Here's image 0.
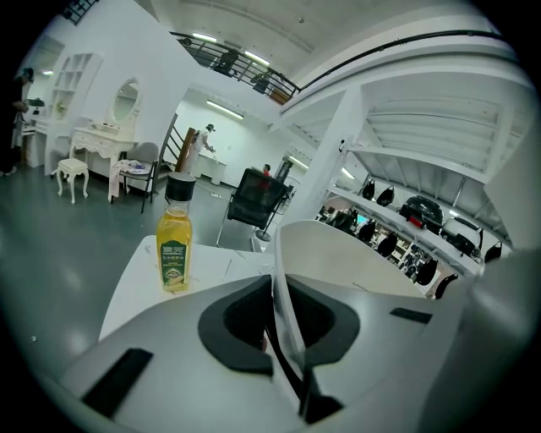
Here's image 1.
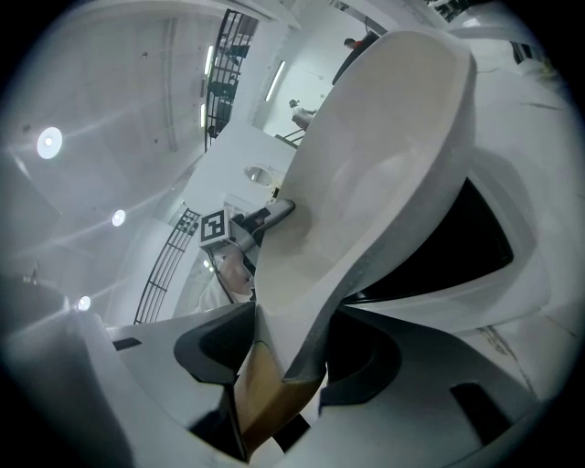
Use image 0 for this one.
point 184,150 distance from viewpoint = 2.3 m
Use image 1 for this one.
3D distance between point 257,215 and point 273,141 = 2.2 m
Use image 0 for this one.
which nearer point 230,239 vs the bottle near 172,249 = the bottle near 172,249
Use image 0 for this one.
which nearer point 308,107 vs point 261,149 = point 308,107
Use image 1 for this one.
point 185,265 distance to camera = 4.0 m
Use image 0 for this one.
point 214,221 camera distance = 2.0 m
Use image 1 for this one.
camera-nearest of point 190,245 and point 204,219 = point 204,219
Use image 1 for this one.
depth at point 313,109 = 3.0 m
